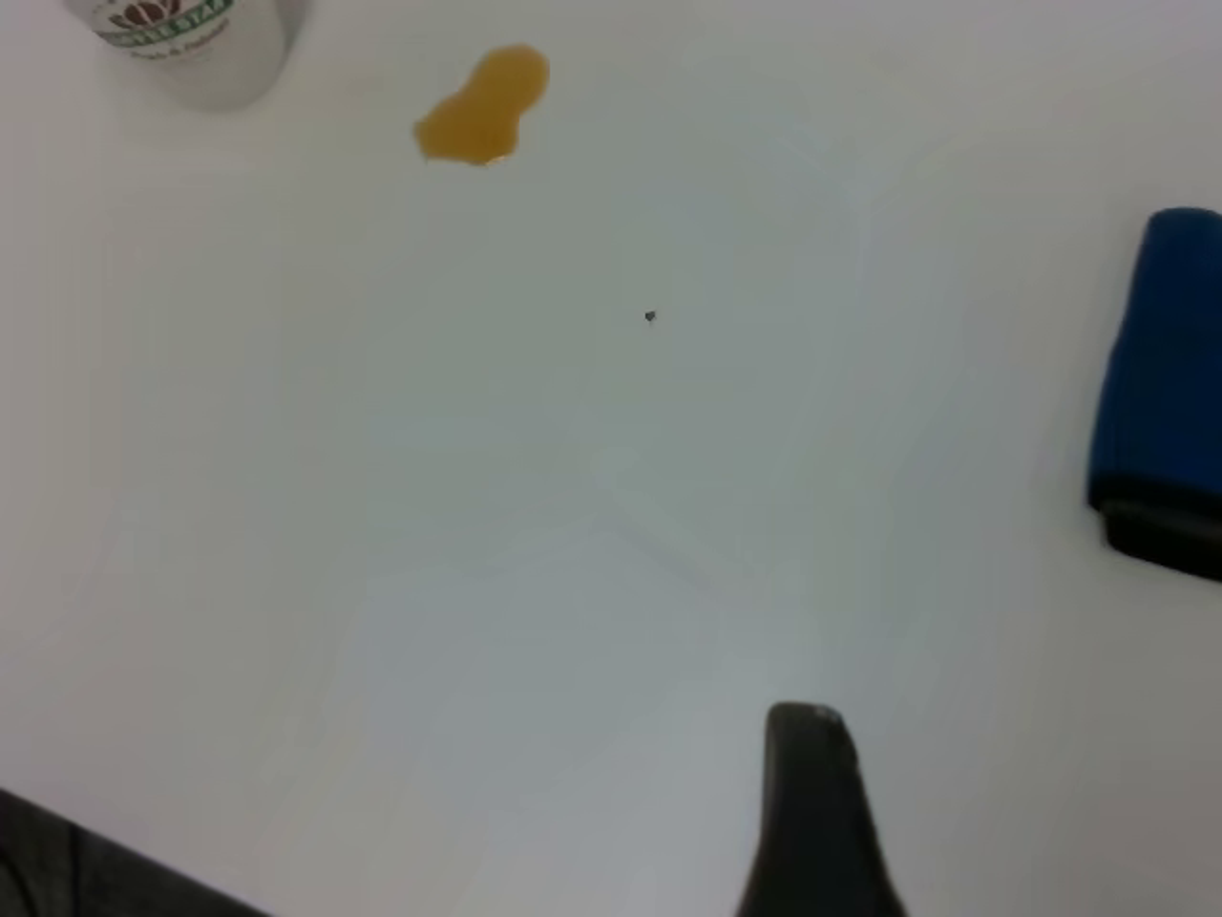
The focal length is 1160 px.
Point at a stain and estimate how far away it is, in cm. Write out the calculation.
Location: (472, 123)
Endpoints: (443, 158), (546, 58)
Span in the image = √((546 − 443)² + (158 − 58)²) = 144 px
Physical span ≈ 5.9 cm
Distance from the camera = focal length × physical span / span in the image = 1160 × 5.9 / 144 = 47.5 cm
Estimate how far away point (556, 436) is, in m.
0.42
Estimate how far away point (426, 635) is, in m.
0.41
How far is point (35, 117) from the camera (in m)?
0.50
